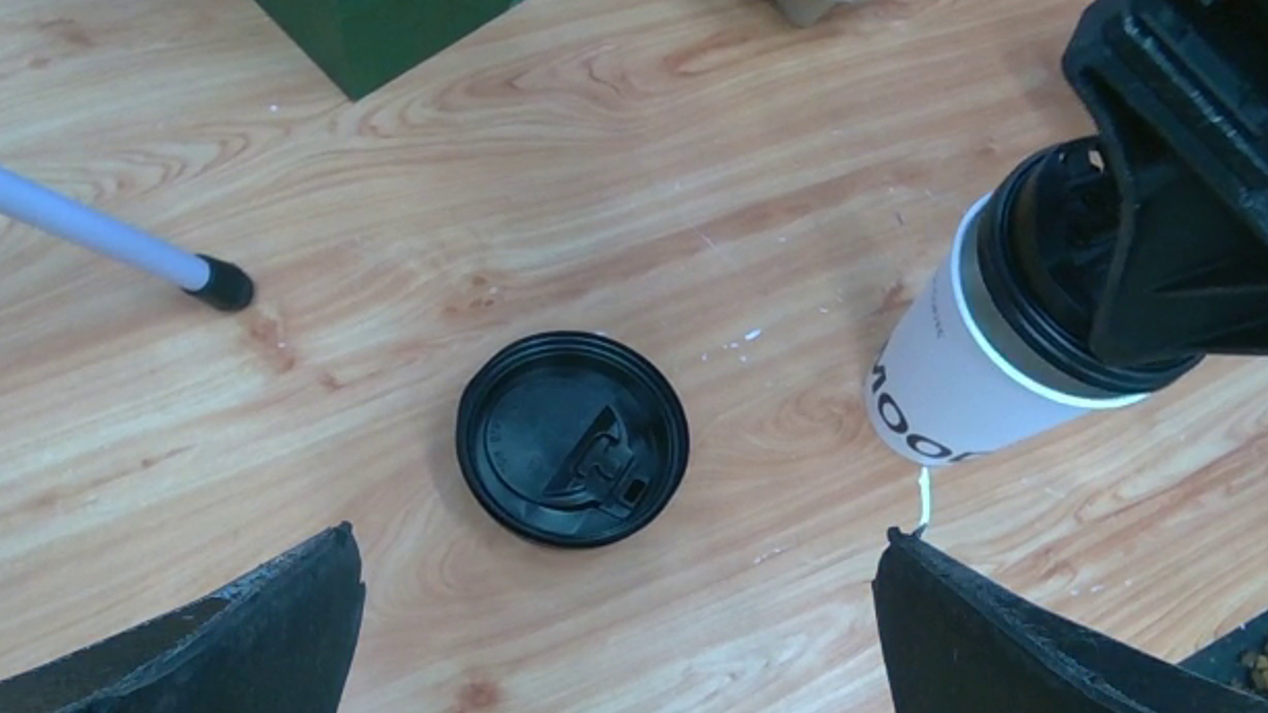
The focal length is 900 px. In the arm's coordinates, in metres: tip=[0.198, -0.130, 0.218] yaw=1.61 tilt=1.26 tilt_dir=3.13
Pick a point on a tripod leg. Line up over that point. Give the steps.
Tripod leg: pixel (207, 282)
Where the gripper would land: (545, 681)
Gap right in the image ≈ -0.139 m
Gap up in the image ≈ 0.145 m
Image right, in the arm's axes = (cos(yaw), sin(yaw)) = (cos(1.61), sin(1.61)) = (-0.039, 0.999)
Image up, in the arm's axes = (-sin(yaw), cos(yaw)) = (-0.999, -0.039)
Move = gap right * image right + gap up * image up = -0.139 * (-0.039, 0.999) + 0.145 * (-0.999, -0.039) = (-0.139, -0.145) m
Goal = tip + move = (0.198, -0.130) + (-0.139, -0.145) = (0.059, -0.275) m
Length of the move = sqrt((-0.139)^2 + (-0.145)^2) = 0.201 m
Lined up before moving (within 0.02 m)? 0.201 >= 0.02, so no
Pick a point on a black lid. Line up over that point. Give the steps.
Black lid: pixel (571, 437)
Where the gripper would land: (545, 681)
Gap right in the image ≈ 0.006 m
Gap up in the image ≈ 0.096 m
Image right, in the arm's axes = (cos(yaw), sin(yaw)) = (cos(1.61), sin(1.61)) = (-0.039, 0.999)
Image up, in the arm's axes = (-sin(yaw), cos(yaw)) = (-0.999, -0.039)
Move = gap right * image right + gap up * image up = 0.006 * (-0.039, 0.999) + 0.096 * (-0.999, -0.039) = (-0.096, 0.002) m
Goal = tip + move = (0.198, -0.130) + (-0.096, 0.002) = (0.102, -0.128) m
Length of the move = sqrt((-0.096)^2 + 0.002^2) = 0.096 m
Lined up before moving (within 0.02 m)? 0.096 >= 0.02, so no
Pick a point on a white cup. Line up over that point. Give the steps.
White cup: pixel (967, 393)
Where the gripper would land: (545, 681)
Gap right in the image ≈ 0.146 m
Gap up in the image ≈ 0.096 m
Image right, in the arm's axes = (cos(yaw), sin(yaw)) = (cos(1.61), sin(1.61)) = (-0.039, 0.999)
Image up, in the arm's axes = (-sin(yaw), cos(yaw)) = (-0.999, -0.039)
Move = gap right * image right + gap up * image up = 0.146 * (-0.039, 0.999) + 0.096 * (-0.999, -0.039) = (-0.102, 0.142) m
Goal = tip + move = (0.198, -0.130) + (-0.102, 0.142) = (0.096, 0.012) m
Length of the move = sqrt((-0.102)^2 + 0.142^2) = 0.175 m
Lined up before moving (within 0.02 m)? 0.175 >= 0.02, so no
